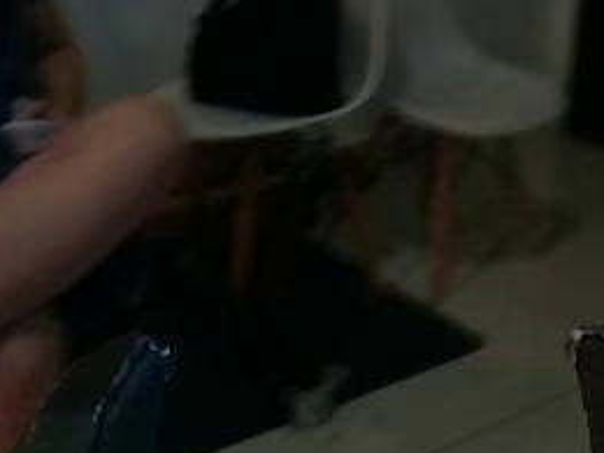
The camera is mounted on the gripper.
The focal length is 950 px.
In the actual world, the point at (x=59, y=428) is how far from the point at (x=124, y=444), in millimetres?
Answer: 6 mm
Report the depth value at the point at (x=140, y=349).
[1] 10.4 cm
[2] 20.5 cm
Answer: 1
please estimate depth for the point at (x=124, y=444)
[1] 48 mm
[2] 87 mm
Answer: 2
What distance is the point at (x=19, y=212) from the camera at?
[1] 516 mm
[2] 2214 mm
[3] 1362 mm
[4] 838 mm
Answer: 4
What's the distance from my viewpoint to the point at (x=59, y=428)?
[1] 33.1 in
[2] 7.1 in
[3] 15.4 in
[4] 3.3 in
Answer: 4
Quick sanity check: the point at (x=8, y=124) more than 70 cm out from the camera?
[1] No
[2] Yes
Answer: 2
